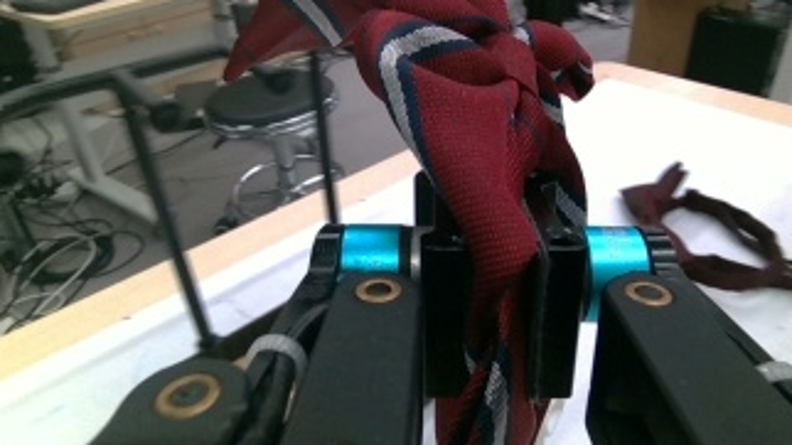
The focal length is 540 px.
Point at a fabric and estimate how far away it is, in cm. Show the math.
Position in the image: (650, 200)
Endpoints: (637, 187), (782, 289)
Size in the image = √((782 - 637)² + (289 - 187)²) = 177 px
True size ≈ 12.4 cm
Depth = focal length × true size / size in the image = 540 × 12.4 / 177 = 37.8 cm
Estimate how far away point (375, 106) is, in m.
2.233
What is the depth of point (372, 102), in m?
2.285
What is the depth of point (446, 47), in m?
0.079
